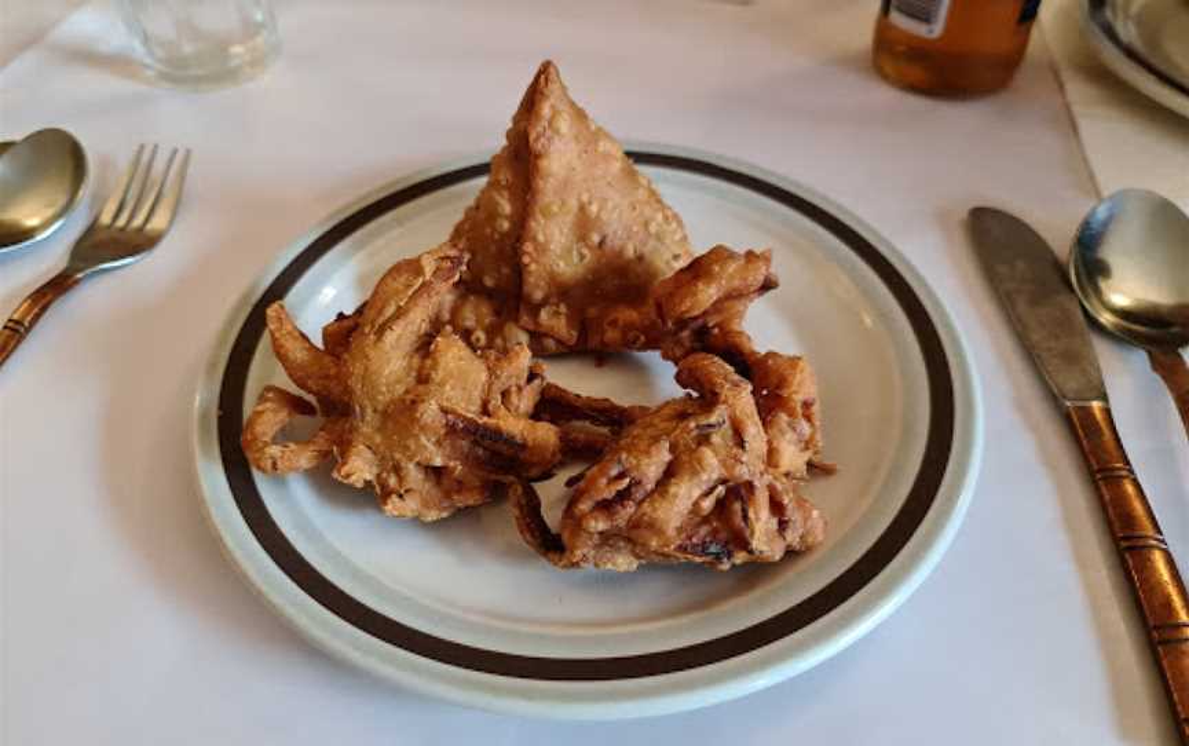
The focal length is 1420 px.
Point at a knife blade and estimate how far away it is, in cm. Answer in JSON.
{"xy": [1039, 303], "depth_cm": 45.8}
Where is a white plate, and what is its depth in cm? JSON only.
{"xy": [641, 615], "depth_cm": 36.5}
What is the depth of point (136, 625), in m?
0.371
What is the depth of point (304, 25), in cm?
60.9
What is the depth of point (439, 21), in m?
0.611
